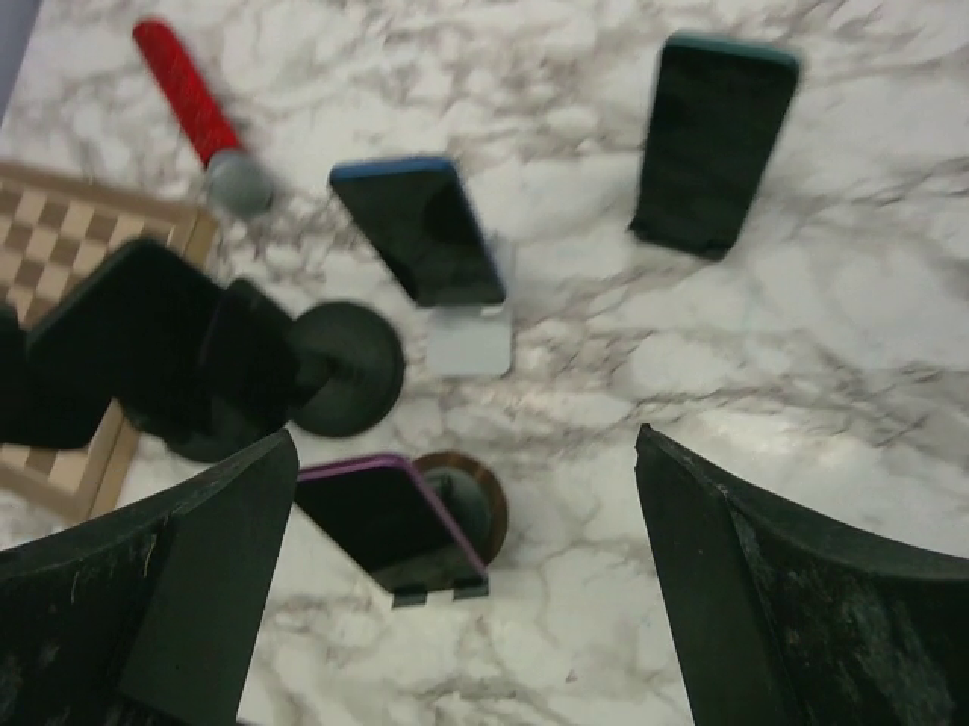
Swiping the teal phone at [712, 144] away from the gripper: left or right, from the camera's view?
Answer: Right
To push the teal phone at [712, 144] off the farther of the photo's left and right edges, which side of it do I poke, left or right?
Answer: Right
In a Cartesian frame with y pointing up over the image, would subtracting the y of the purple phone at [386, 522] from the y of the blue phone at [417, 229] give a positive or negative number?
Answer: Positive
